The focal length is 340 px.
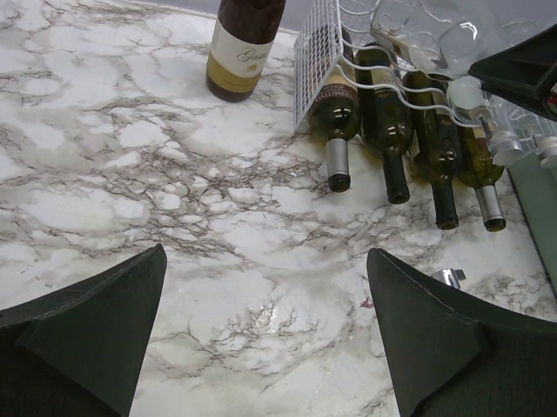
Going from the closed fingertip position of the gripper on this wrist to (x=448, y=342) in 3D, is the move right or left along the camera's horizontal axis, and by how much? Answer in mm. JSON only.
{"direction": "right", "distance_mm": 46}

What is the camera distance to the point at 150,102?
0.447 meters

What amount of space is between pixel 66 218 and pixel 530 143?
625mm

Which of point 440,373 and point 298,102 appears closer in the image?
point 440,373

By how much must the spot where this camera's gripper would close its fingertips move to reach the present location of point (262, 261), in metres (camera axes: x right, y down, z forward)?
(-0.016, 0.038, 0.254)

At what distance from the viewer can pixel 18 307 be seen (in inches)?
3.23

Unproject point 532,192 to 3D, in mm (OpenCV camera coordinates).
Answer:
(458, -37, 616)

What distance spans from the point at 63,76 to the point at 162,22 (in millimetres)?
184

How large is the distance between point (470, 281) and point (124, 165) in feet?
1.655

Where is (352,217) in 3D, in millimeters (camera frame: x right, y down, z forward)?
(99, 7, 481)

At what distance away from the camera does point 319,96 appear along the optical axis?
47.2 cm

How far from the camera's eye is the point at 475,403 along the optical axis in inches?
2.80

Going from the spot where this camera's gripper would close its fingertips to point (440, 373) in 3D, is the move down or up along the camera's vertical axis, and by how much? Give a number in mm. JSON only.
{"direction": "down", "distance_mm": 21}

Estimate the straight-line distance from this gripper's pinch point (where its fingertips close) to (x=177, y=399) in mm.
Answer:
240

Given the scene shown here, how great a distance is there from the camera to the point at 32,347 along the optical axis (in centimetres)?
7.0

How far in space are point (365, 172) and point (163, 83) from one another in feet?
1.053

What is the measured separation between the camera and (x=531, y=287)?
1.797 ft

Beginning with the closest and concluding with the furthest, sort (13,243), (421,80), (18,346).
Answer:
(18,346) < (13,243) < (421,80)

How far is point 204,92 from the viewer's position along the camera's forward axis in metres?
0.488

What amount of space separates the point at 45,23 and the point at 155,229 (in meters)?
0.328

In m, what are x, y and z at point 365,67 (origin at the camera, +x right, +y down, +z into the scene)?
(0.137, -0.237, 0.552)

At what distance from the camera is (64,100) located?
406 mm

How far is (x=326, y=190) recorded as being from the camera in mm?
486

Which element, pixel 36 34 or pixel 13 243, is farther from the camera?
pixel 36 34

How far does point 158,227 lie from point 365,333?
272 mm

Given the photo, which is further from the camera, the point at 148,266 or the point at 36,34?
the point at 36,34

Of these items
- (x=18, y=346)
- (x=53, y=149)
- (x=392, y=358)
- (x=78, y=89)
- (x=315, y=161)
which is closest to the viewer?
(x=18, y=346)
